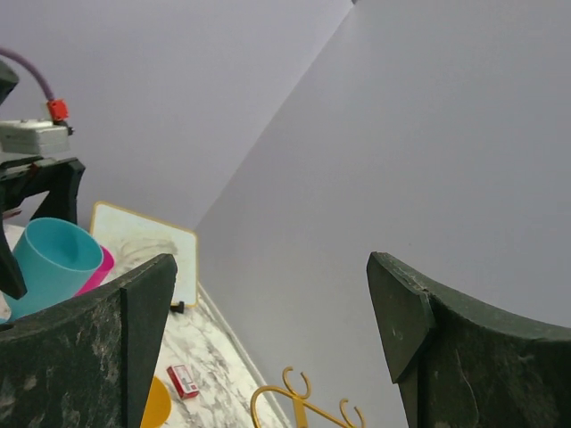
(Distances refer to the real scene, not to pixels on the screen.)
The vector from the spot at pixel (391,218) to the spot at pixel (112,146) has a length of twenty-seven inches.
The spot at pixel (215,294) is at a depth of forty-one inches.
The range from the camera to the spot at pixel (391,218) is thirty-two inches.
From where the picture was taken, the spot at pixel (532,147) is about twenty-seven inches away.
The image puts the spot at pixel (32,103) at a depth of twenty-seven inches.
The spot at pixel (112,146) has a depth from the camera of thirty-three inches.
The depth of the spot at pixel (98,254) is sixteen inches.
